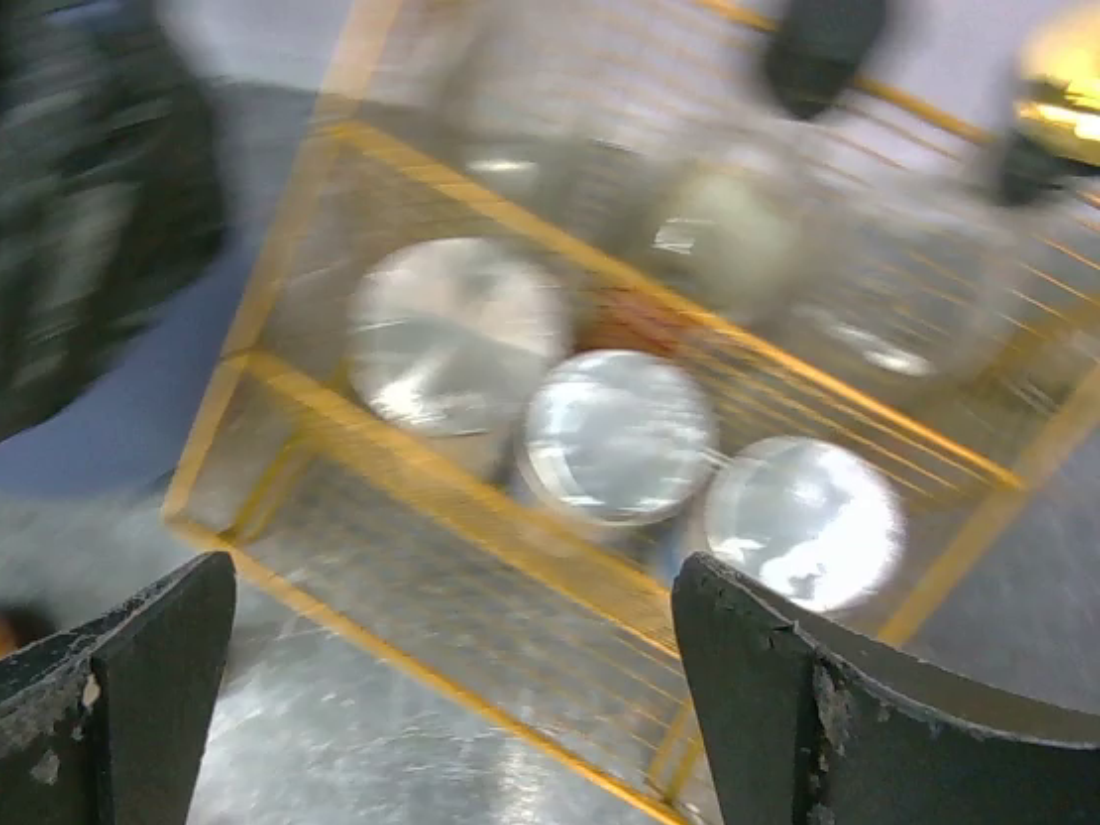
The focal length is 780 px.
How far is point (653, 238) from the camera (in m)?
0.251
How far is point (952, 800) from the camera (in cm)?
6.7
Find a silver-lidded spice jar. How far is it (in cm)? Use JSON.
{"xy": [797, 510], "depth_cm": 24.7}
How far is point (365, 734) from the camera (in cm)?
41.5
